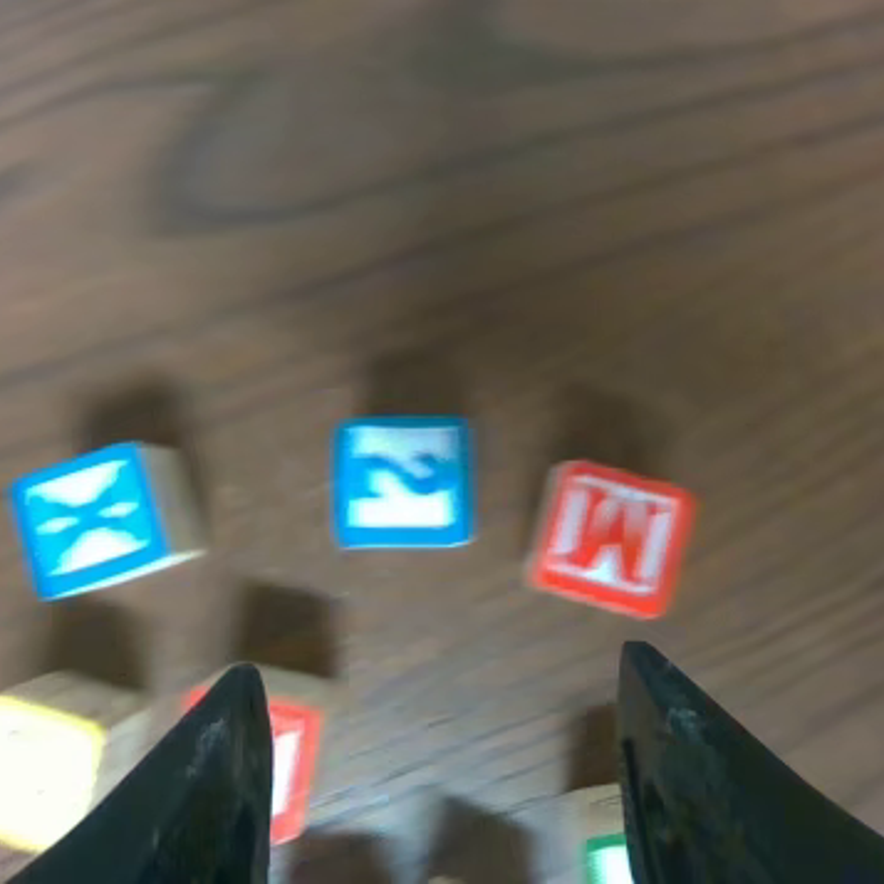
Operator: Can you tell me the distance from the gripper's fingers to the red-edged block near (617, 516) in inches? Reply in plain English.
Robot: Straight-line range from the fingertips to the red-edged block near (617, 516): 4.0 inches.
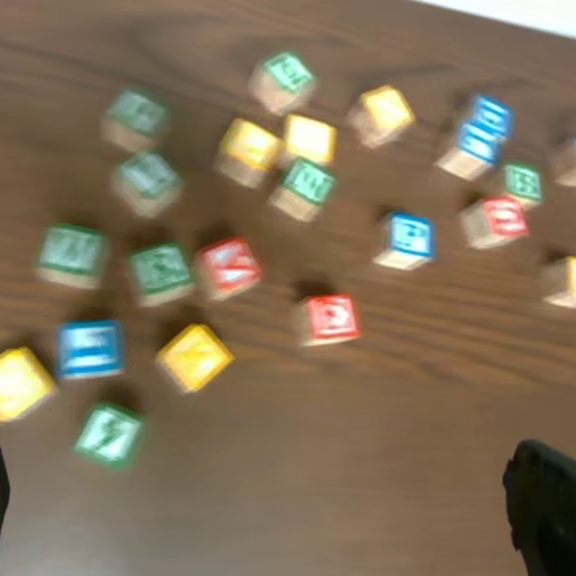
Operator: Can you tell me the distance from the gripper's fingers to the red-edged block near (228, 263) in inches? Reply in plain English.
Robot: Straight-line range from the fingertips to the red-edged block near (228, 263): 9.8 inches.
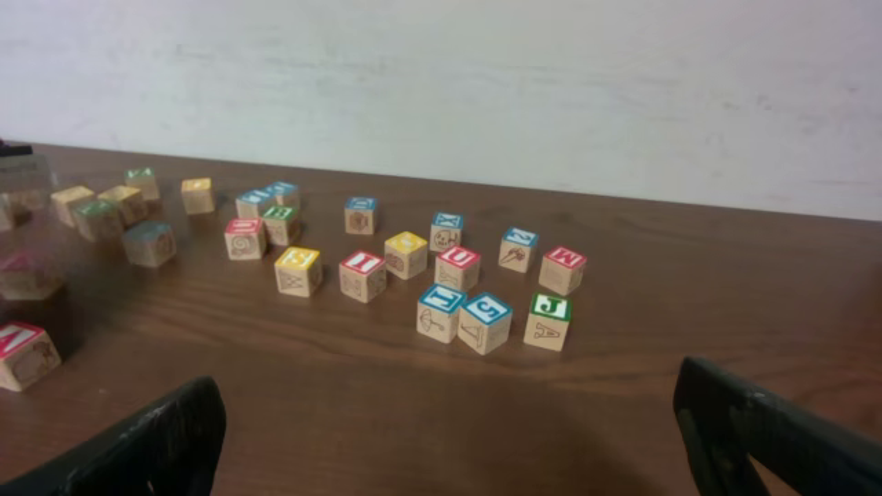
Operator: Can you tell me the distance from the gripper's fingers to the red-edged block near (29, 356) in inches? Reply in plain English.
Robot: Straight-line range from the fingertips to the red-edged block near (29, 356): 13.2 inches.
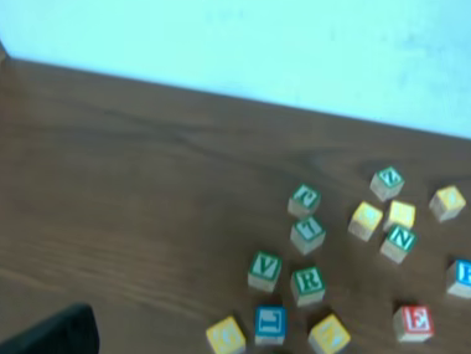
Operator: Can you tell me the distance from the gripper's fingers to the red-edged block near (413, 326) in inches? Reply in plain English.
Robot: Straight-line range from the fingertips to the red-edged block near (413, 326): 14.6 inches.
